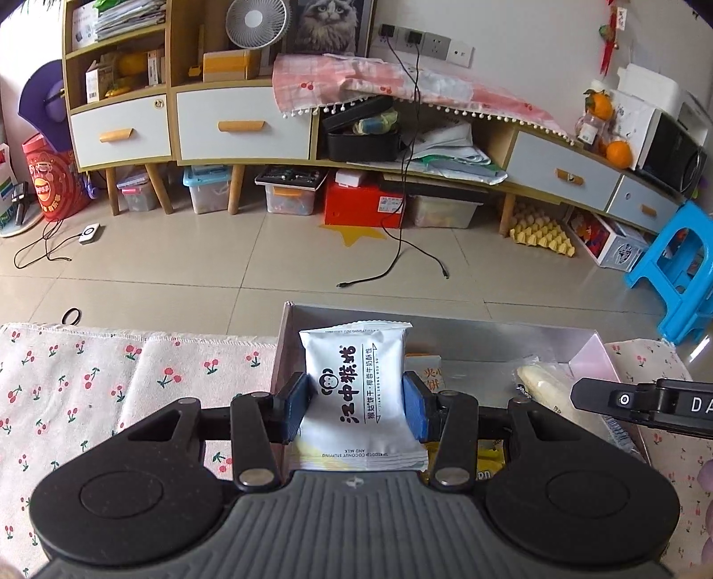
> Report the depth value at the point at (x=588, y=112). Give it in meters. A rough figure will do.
0.73 meters
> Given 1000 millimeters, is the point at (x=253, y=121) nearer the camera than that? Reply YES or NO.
YES
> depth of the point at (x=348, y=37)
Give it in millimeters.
722 millimeters
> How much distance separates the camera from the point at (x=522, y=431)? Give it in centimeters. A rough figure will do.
7 centimeters
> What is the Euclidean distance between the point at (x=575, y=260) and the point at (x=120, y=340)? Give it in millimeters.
1241 millimeters
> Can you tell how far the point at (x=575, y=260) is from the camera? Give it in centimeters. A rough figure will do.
98 centimeters
